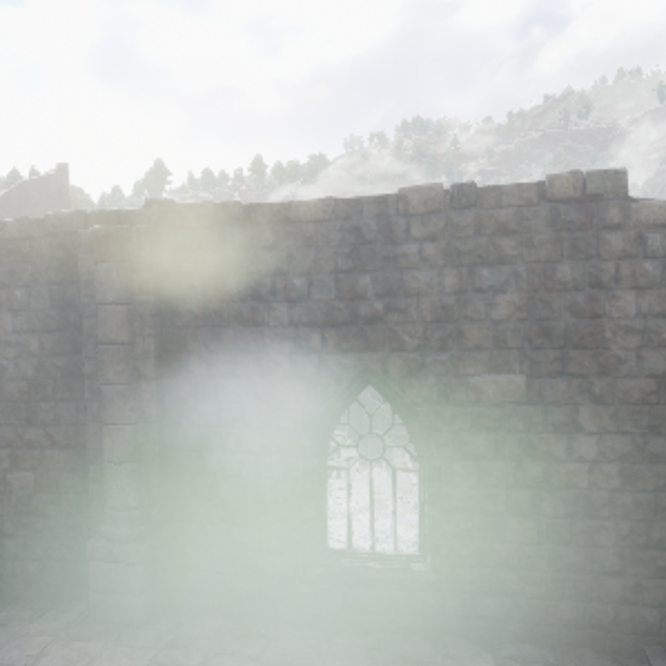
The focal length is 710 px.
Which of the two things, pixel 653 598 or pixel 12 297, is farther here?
pixel 12 297

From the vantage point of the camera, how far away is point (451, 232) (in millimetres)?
11095

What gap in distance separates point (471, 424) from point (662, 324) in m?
2.98

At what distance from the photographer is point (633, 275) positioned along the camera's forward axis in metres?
10.9

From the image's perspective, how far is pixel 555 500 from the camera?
11.2 metres

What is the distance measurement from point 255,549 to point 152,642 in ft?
7.10

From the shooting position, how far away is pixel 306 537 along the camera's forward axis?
11.7m

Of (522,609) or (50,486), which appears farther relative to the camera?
(50,486)

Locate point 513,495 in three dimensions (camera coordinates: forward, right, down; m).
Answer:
(11.29, 2.59, 2.42)

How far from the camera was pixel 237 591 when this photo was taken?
39.2 ft

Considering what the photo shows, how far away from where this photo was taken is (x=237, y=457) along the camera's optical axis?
1177 cm

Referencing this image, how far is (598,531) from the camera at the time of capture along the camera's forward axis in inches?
442

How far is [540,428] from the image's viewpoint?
36.7 ft

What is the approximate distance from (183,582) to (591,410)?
708cm

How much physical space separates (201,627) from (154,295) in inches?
216

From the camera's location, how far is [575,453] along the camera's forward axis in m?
11.2

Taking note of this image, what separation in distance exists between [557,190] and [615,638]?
6.59 meters

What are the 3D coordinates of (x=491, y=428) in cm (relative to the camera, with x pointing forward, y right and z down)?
(1125, 227, 143)

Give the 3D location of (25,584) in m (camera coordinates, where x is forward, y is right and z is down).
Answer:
(12.44, -5.67, 4.63)

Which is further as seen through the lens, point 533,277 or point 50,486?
point 50,486

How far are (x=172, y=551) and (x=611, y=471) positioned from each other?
276 inches
